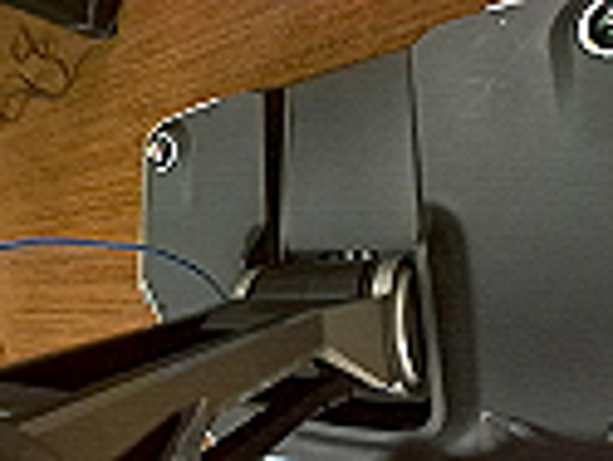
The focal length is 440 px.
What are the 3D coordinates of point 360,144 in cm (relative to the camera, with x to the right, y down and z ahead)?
(6.4, -10.3, 53.1)

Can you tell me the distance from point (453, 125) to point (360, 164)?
12.1 cm

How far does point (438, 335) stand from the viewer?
1.362 feet

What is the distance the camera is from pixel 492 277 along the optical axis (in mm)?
407

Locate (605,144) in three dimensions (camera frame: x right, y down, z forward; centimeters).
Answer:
(25.2, -7.3, 38.5)

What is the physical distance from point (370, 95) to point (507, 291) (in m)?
0.275

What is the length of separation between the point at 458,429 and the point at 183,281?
0.384m

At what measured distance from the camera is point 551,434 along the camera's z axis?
0.362m

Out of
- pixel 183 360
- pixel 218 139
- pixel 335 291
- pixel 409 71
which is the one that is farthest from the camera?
pixel 218 139

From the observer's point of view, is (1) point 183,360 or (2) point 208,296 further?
(2) point 208,296

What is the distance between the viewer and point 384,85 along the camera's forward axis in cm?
52.9

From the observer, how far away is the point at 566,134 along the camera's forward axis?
39.8 centimetres

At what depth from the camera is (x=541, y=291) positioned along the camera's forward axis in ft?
1.291

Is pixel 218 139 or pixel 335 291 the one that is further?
pixel 218 139

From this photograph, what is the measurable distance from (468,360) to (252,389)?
247 mm

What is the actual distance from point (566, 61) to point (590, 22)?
0.110 ft

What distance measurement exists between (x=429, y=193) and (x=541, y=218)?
0.100 m

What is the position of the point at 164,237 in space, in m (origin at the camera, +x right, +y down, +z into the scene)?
(-0.207, 0.011, 0.636)

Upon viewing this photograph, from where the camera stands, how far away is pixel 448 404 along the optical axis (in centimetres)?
40.9

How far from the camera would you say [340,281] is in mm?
389

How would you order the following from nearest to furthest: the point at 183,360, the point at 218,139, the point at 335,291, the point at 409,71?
the point at 183,360 → the point at 335,291 → the point at 409,71 → the point at 218,139

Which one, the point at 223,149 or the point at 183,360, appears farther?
the point at 223,149

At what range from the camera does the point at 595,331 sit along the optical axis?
376 mm
